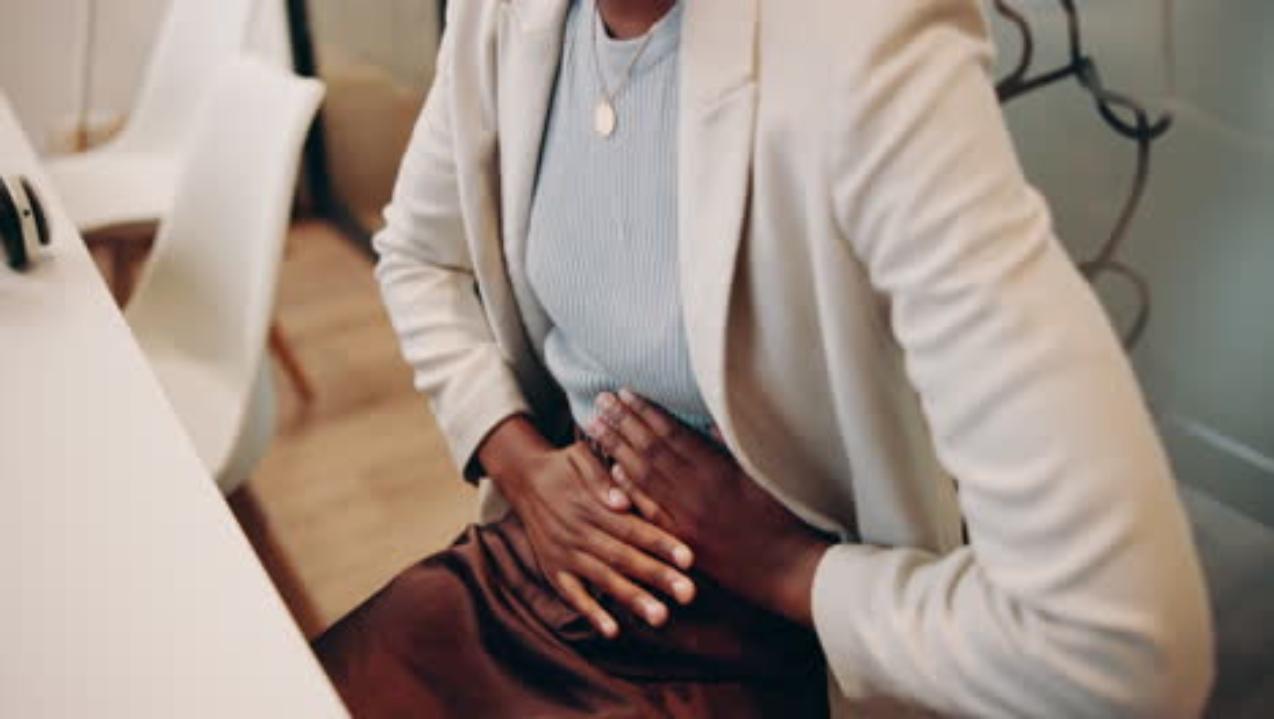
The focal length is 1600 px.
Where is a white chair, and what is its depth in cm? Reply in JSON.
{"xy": [224, 265], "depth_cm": 160.5}
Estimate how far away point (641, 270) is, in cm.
107.0
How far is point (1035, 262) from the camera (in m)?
0.88
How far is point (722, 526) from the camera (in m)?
1.08
